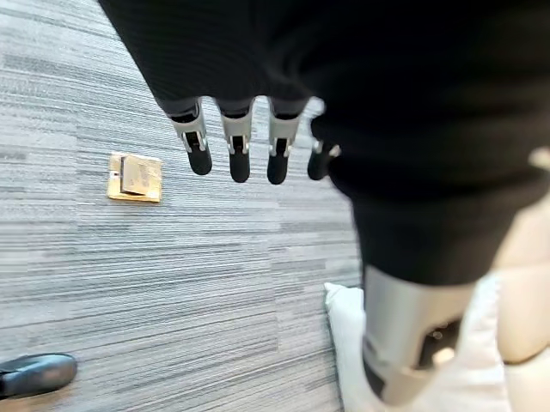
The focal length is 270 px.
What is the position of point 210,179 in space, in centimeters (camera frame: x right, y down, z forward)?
(-18.1, -10.9, 69.5)

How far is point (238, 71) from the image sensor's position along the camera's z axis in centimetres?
8.2

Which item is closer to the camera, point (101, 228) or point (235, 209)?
point (101, 228)

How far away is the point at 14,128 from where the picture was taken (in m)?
0.513

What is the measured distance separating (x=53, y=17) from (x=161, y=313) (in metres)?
0.683

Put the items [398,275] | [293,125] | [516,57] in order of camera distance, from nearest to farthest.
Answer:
1. [516,57]
2. [398,275]
3. [293,125]

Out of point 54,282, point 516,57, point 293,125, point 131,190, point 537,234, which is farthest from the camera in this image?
point 537,234

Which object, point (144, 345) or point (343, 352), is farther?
point (343, 352)

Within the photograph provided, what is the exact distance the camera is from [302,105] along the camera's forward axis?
0.114 meters

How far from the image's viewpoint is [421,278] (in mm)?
63

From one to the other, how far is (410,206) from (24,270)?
663mm

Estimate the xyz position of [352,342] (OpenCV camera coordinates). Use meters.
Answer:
(0.206, 0.342, 0.766)

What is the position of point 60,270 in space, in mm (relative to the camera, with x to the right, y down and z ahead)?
(-419, 94, 517)

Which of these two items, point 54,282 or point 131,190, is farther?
point 131,190

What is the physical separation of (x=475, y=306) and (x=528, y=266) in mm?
199

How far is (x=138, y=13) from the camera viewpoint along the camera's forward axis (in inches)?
2.59

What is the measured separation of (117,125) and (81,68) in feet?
0.457

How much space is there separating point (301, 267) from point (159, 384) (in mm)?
439

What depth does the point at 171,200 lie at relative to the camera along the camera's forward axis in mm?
639

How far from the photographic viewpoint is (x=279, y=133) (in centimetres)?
15.3

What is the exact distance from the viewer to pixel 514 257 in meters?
0.648

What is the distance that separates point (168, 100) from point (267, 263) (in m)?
0.657

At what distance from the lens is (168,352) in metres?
0.589
